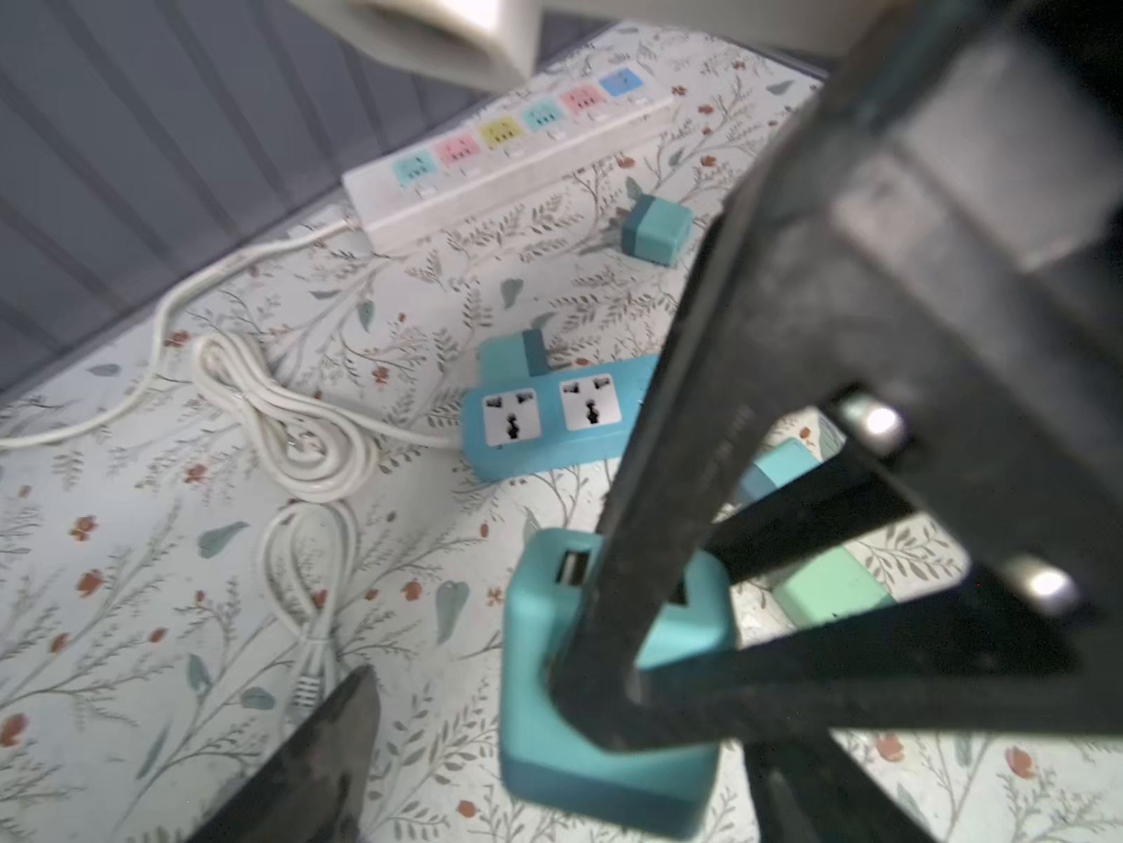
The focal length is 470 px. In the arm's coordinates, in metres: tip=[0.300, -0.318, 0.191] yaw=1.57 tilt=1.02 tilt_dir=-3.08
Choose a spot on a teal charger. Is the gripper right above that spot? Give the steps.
Teal charger: pixel (651, 788)
Spot straight below the gripper: (552, 695)
Error right in the image ≈ 0.018 m
Error up in the image ≈ -0.014 m
Image right, in the arm's axes = (cos(yaw), sin(yaw)) = (cos(1.57), sin(1.57)) = (0.001, 1.000)
Image up, in the arm's axes = (-sin(yaw), cos(yaw)) = (-1.000, 0.001)
Move = error right × image right + error up × image up = 0.018 × (0.001, 1.000) + (-0.014) × (-1.000, 0.001) = (0.014, 0.018) m
Target = tip + move = (0.300, -0.318) + (0.014, 0.018) = (0.314, -0.300) m
Distance to move = √(0.014² + 0.018²) = 0.023 m
Lined up (within 0.02 m)? 0.023 ≥ 0.02, so no
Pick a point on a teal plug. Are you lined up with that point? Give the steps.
Teal plug: pixel (656, 230)
Spot straight below the gripper: (552, 695)
Error right in the image ≈ 0.068 m
Error up in the image ≈ 0.297 m
Image right, in the arm's axes = (cos(yaw), sin(yaw)) = (cos(1.57), sin(1.57)) = (0.001, 1.000)
Image up, in the arm's axes = (-sin(yaw), cos(yaw)) = (-1.000, 0.001)
Move = error right × image right + error up × image up = 0.068 × (0.001, 1.000) + 0.297 × (-1.000, 0.001) = (-0.297, 0.068) m
Target = tip + move = (0.300, -0.318) + (-0.297, 0.068) = (0.003, -0.250) m
Distance to move = √((-0.297)² + 0.068²) = 0.305 m
Lined up (within 0.02 m)? 0.305 ≥ 0.02, so no
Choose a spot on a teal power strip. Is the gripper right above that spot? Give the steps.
Teal power strip: pixel (544, 419)
Spot straight below the gripper: (552, 695)
Error right in the image ≈ -0.018 m
Error up in the image ≈ 0.147 m
Image right, in the arm's axes = (cos(yaw), sin(yaw)) = (cos(1.57), sin(1.57)) = (0.001, 1.000)
Image up, in the arm's axes = (-sin(yaw), cos(yaw)) = (-1.000, 0.001)
Move = error right × image right + error up × image up = -0.018 × (0.001, 1.000) + 0.147 × (-1.000, 0.001) = (-0.147, -0.018) m
Target = tip + move = (0.300, -0.318) + (-0.147, -0.018) = (0.153, -0.336) m
Distance to move = √((-0.147)² + (-0.018)²) = 0.148 m
Lined up (within 0.02 m)? 0.148 ≥ 0.02, so no
